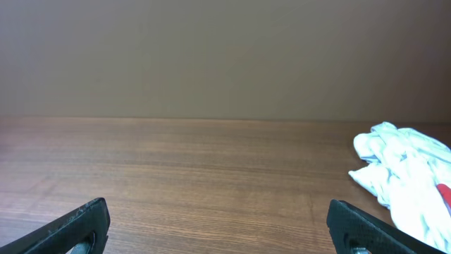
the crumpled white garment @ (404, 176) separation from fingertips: 26 cm.
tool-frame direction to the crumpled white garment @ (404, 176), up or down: Down.
